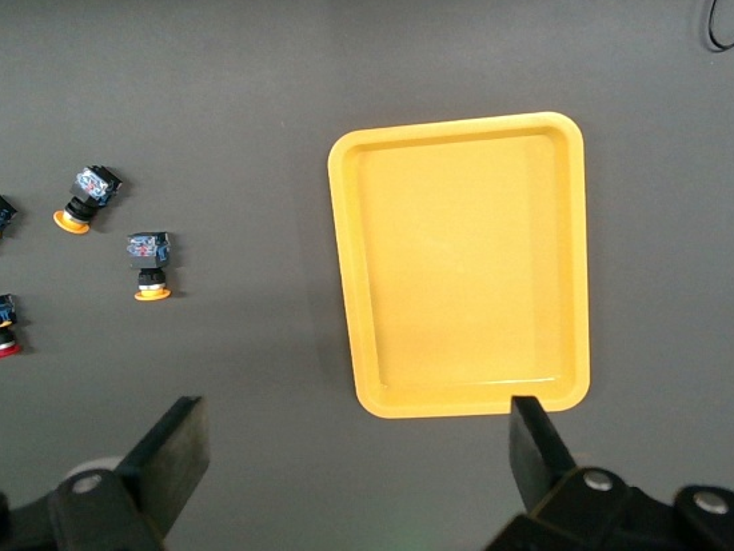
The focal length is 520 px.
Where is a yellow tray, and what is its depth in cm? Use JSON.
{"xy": [466, 263], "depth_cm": 58.7}
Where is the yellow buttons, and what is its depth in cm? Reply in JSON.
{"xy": [84, 198], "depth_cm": 59.5}
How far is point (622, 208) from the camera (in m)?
0.561
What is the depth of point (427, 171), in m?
0.571
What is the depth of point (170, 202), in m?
0.613
